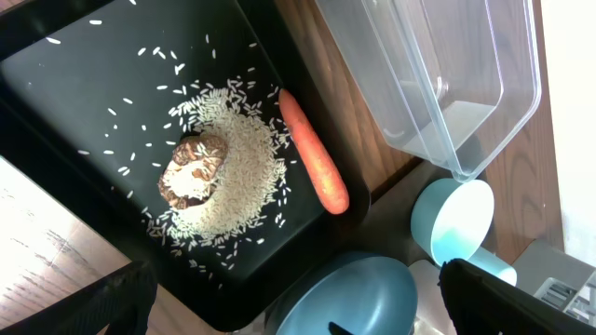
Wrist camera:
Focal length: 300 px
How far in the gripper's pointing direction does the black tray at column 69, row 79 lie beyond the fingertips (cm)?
13.2 centimetres
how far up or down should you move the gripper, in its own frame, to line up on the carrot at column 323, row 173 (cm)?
5.9 centimetres down
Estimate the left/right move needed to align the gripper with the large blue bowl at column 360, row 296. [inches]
3.1 inches right
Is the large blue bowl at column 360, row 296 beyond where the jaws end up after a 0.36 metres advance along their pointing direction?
no
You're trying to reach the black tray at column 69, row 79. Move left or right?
left
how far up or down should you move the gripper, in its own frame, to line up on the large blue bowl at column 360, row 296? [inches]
9.9 inches down
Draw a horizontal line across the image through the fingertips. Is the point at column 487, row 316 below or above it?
below
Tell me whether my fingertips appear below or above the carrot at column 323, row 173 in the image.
below
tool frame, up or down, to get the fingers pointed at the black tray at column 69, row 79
up
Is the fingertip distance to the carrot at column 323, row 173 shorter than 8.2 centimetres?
no
